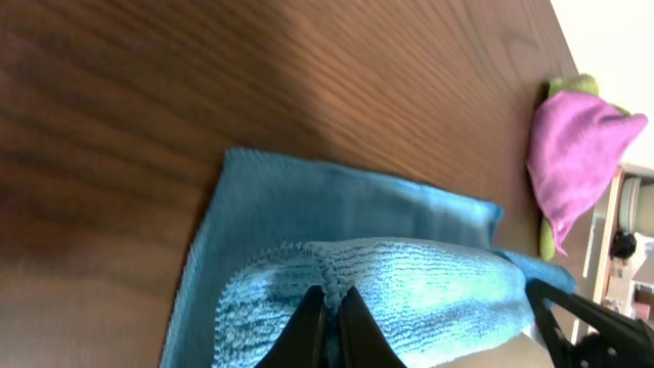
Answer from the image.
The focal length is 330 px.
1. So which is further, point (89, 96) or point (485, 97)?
Point (485, 97)
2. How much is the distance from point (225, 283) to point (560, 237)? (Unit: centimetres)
53 cm
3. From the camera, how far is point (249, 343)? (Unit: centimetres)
11 cm
